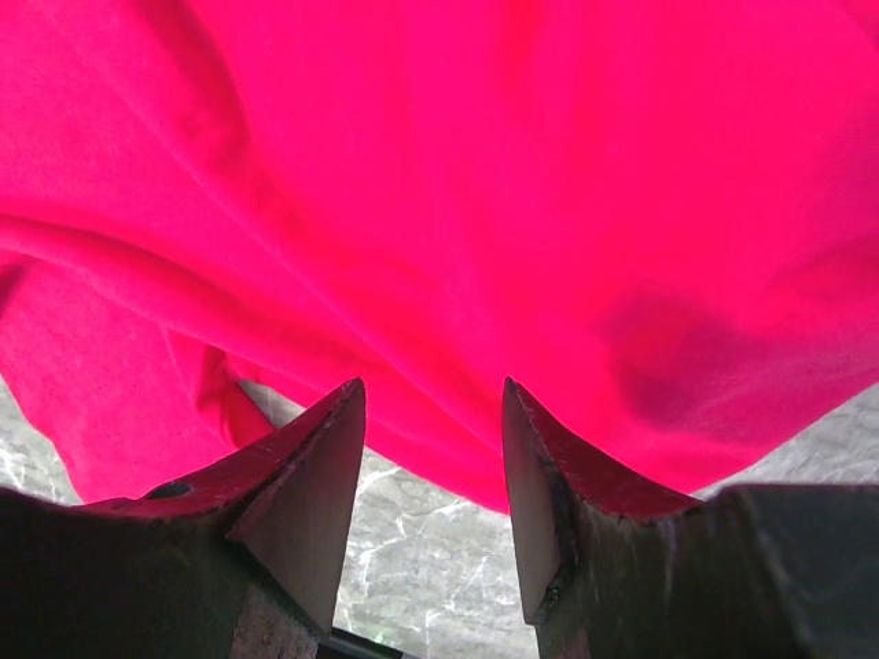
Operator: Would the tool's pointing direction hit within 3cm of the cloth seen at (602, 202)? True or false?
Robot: False
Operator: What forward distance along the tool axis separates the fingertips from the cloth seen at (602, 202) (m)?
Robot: Something like 0.059m.
